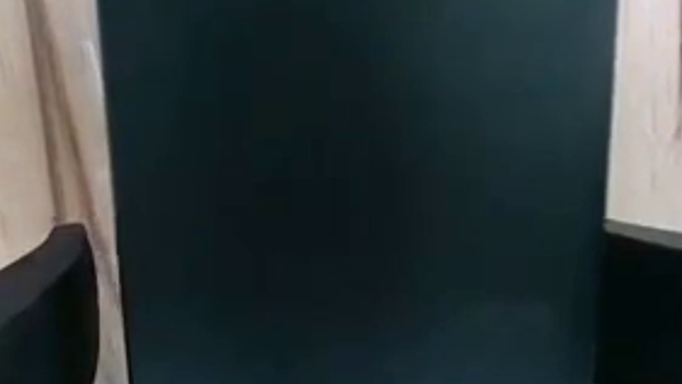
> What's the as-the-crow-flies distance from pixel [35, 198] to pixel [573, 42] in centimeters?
8.7
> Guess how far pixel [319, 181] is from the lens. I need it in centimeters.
8.9
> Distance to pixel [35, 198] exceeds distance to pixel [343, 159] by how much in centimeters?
3.8
